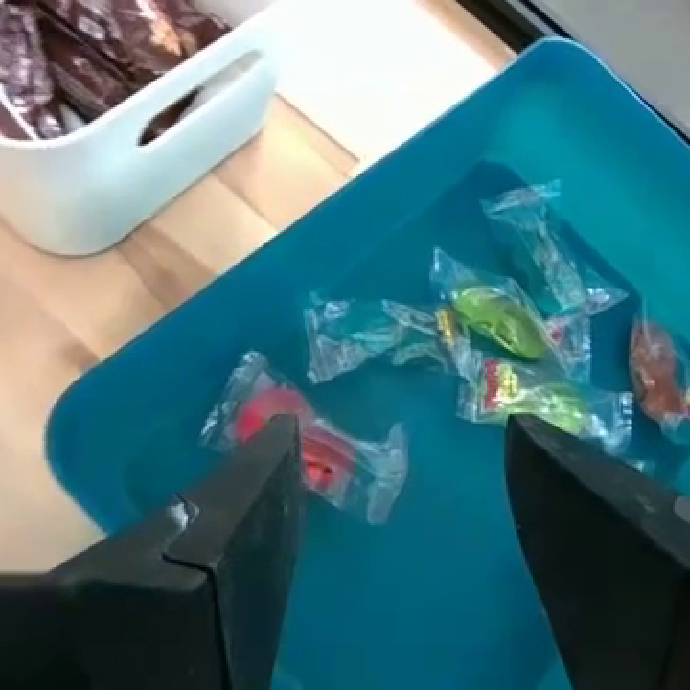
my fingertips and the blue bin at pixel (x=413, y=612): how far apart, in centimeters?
14.1 centimeters

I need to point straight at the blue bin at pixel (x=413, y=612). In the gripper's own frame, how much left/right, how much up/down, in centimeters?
0.8 centimeters to the right, 11.5 centimeters down

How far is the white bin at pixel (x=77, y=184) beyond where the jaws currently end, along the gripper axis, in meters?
0.100 meters

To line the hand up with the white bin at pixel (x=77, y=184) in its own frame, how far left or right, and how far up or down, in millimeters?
98 millimeters to the left, 34 millimeters up

